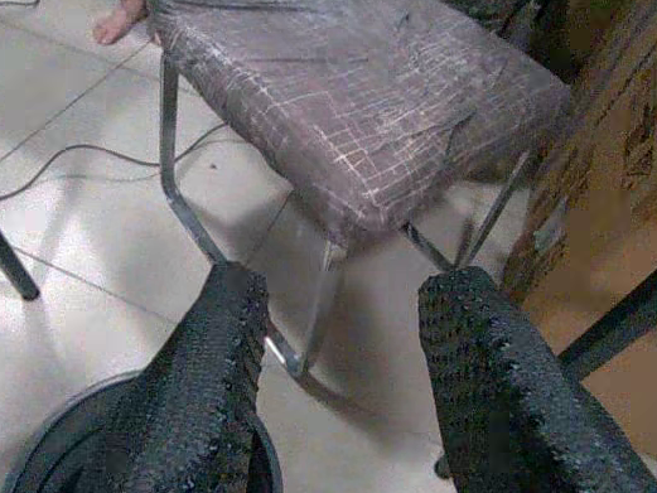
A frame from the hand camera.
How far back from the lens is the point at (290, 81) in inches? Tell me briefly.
22.2in from the camera.
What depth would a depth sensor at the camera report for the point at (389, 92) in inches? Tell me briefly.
22.6in, roughly.
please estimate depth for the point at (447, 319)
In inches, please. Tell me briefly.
3.6in or so.
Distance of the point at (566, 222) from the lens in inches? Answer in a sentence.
The depth is 28.4in.
